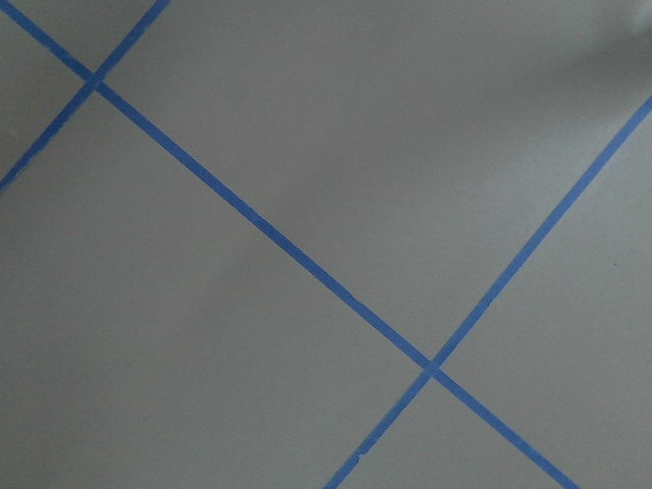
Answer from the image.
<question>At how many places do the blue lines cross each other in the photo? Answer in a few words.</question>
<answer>At two places</answer>
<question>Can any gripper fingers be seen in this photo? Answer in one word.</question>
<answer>No</answer>
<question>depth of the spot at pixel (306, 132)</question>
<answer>about 42.9 cm</answer>
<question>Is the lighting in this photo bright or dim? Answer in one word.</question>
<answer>Dim</answer>
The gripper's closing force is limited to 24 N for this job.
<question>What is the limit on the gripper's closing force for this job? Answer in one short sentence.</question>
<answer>The closing force is limited to 24 N.</answer>
